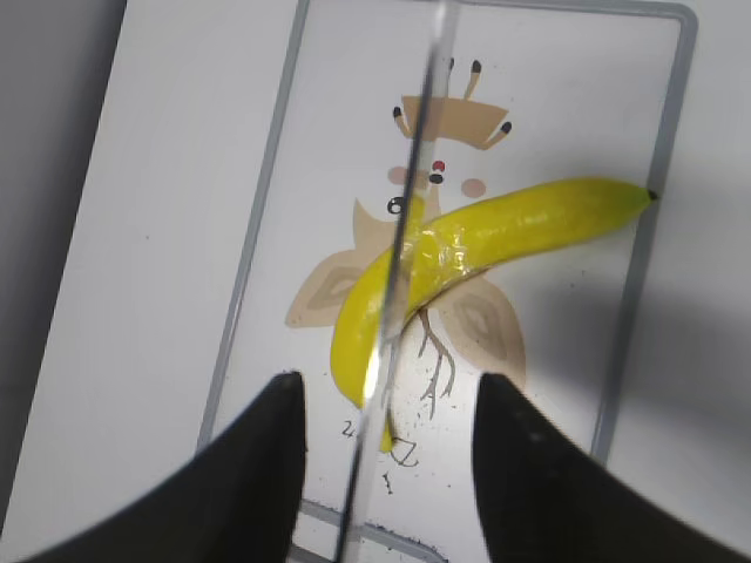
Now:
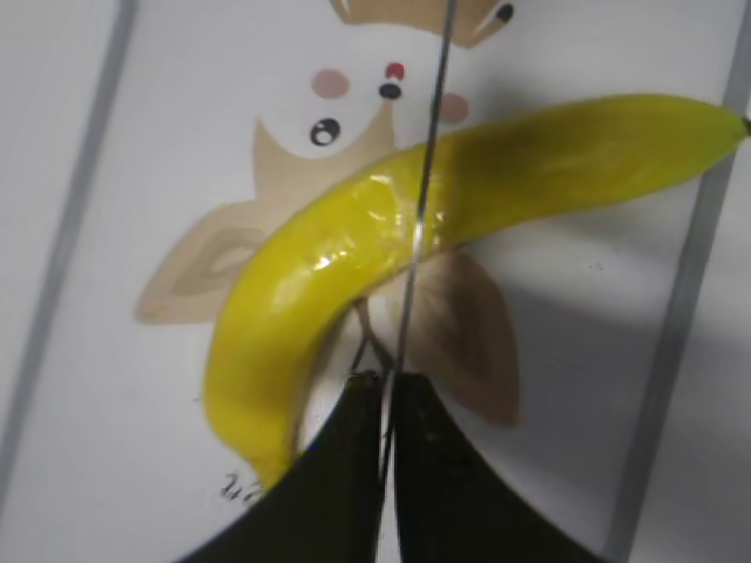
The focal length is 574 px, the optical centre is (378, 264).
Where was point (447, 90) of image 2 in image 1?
[471, 177]
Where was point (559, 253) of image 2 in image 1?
[547, 275]
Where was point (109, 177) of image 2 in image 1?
[268, 239]
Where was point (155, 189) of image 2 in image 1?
[295, 245]
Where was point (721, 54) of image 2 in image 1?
[644, 145]
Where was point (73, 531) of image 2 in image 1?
hidden
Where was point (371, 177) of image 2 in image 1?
[423, 232]
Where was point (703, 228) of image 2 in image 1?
[641, 255]
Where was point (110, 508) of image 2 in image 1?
hidden
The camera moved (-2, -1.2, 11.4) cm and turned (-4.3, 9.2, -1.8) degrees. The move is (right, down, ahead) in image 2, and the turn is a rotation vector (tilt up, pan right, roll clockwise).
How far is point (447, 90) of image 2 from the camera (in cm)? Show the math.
Match in image 1: (471, 177)
Lens distortion: small
Without the rotation = (471, 177) rotated by (4.3, -9.2, 1.8) degrees = (382, 135)
Parallax in x = 382 - 447 = -65 px
Pixels from centre = 382 - 378 = 4 px
Depth = (focal length * move right - pixels from centre * move ahead) / parallax = (574 * (-2) - 4 * 11.4) / (-65) = (-1148 - 45.6) / (-65) = -1193.6 / (-65) = 18.4 cm
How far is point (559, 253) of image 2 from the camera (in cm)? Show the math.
Match in image 1: (547, 275)
Lens distortion: small
Without the rotation = (547, 275) rotated by (4.3, -9.2, 1.8) degrees = (451, 236)
Parallax in x = 451 - 559 = -108 px
Pixels from centre = 451 - 378 = 73 px
Depth = (focal length * move right - pixels from centre * move ahead) / parallax = (574 * (-2) - 73 * 11.4) / (-108) = (-1148 - 832.2) / (-108) = -1980.2 / (-108) = 18.3 cm
